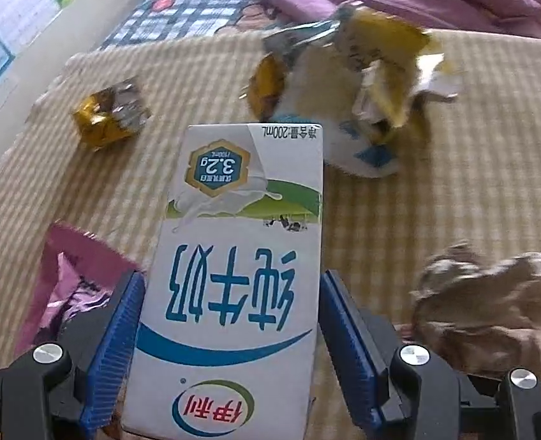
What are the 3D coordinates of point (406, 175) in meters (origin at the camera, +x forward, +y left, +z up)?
(0.206, -0.075, 0.023)

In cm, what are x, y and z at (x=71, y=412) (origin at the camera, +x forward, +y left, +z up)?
(6.4, 3.8, -3.9)

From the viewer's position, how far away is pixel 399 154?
0.691 ft

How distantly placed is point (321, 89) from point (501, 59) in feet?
0.50

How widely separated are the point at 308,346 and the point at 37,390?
68 millimetres

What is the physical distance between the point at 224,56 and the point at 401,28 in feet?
0.48

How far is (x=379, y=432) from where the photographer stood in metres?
0.07

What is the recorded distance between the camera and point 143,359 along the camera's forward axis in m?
0.10

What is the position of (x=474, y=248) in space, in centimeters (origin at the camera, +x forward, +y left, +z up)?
(17.7, -10.2, -1.6)

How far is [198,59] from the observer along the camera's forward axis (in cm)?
29.4

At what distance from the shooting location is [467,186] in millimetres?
194

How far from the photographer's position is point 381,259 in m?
0.19

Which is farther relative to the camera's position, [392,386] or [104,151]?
[104,151]

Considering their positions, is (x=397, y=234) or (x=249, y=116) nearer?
(x=397, y=234)

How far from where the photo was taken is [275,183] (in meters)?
0.12

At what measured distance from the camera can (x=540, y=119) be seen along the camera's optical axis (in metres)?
0.20

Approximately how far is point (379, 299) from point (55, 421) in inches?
5.82

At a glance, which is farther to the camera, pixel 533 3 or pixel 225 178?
pixel 533 3

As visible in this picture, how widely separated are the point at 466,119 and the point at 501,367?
6.15 inches

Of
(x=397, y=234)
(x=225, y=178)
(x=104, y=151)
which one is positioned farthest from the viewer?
(x=104, y=151)

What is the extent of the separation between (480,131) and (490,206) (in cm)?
5.1

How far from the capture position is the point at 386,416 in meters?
0.07

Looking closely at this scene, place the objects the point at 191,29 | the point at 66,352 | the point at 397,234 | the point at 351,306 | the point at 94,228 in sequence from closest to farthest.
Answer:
1. the point at 66,352
2. the point at 351,306
3. the point at 397,234
4. the point at 94,228
5. the point at 191,29
